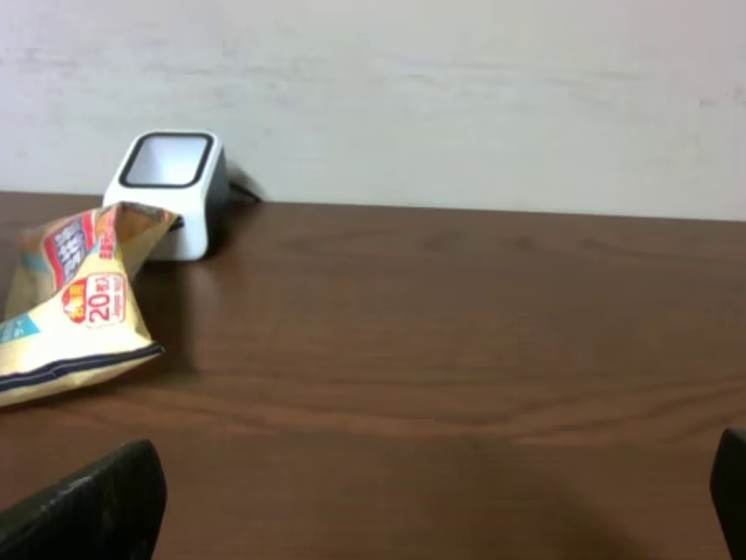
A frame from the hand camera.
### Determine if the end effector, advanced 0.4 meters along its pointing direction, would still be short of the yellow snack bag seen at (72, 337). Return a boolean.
False

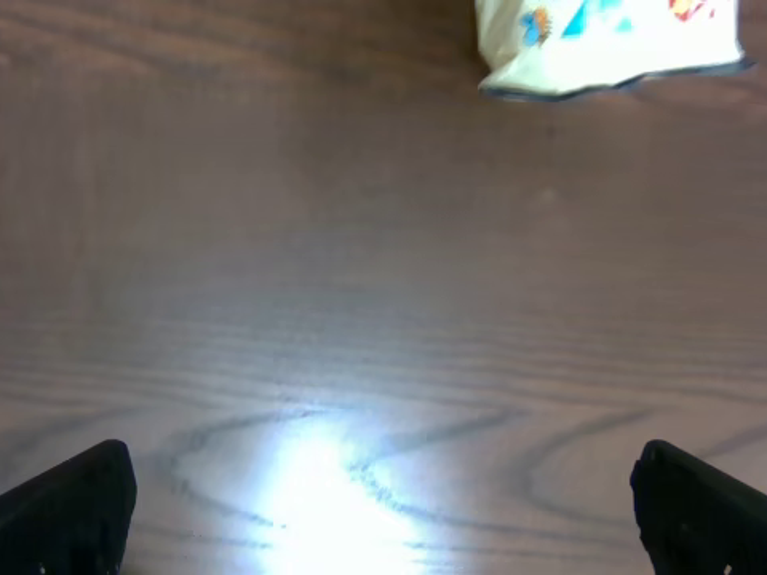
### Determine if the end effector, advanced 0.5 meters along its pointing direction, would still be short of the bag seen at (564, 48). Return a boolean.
False

